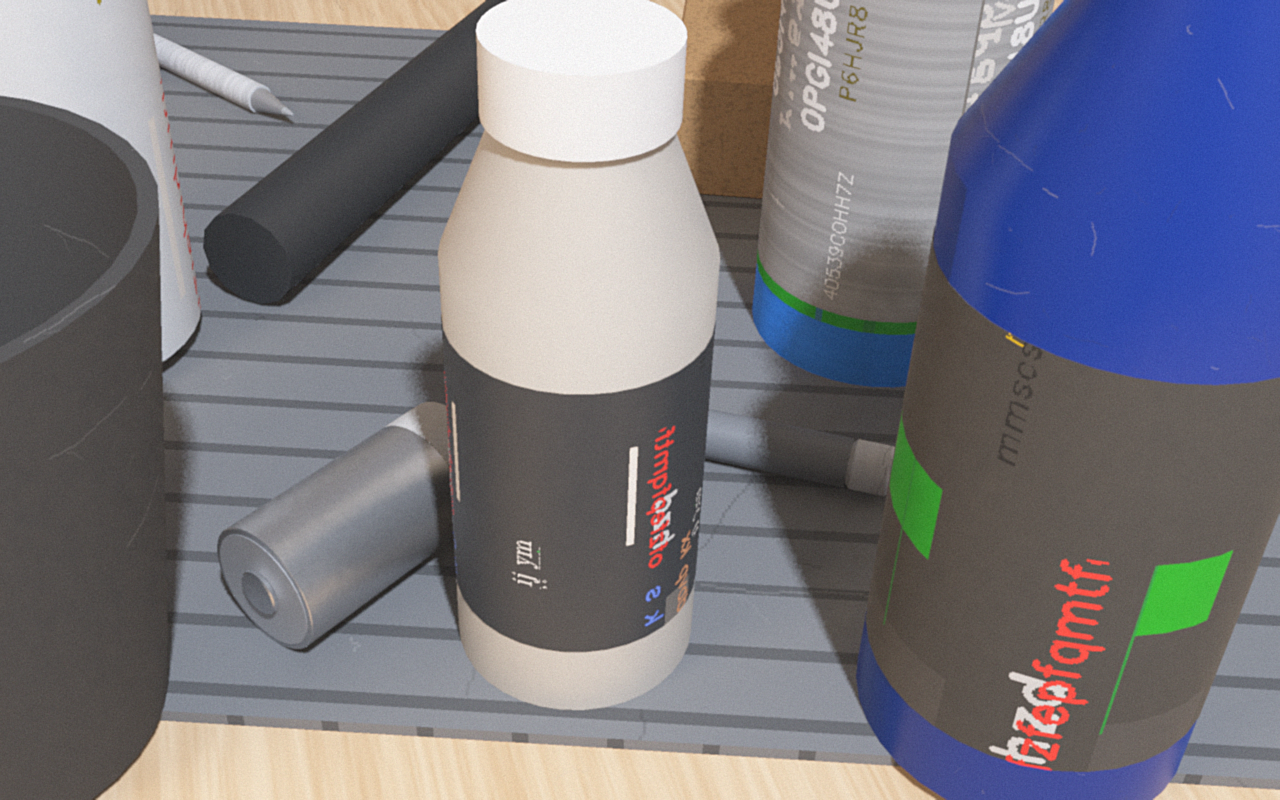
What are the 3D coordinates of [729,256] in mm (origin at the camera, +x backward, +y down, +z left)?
(-391, -38, -24)

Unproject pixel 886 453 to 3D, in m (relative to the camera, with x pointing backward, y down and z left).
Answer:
(-0.309, 0.011, -0.052)

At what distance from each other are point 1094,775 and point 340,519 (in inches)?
5.39

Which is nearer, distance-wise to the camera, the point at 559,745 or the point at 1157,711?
the point at 1157,711

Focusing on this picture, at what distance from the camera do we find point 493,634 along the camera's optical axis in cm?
26.0

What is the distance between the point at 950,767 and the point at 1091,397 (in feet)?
0.265

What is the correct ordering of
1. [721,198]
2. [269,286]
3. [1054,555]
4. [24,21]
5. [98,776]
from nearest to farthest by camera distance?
[1054,555]
[98,776]
[24,21]
[269,286]
[721,198]

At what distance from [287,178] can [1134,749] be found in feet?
0.778

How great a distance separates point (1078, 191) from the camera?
187 mm

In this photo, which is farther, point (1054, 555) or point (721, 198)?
point (721, 198)

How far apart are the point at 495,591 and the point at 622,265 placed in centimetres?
6.9

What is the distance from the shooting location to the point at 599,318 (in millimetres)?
215

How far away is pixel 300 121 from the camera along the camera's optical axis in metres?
0.444

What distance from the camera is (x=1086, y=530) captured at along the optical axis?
20.9cm

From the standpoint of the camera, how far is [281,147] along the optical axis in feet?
1.412

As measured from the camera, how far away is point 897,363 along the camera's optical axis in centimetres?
34.2

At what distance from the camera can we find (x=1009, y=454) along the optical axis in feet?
0.684
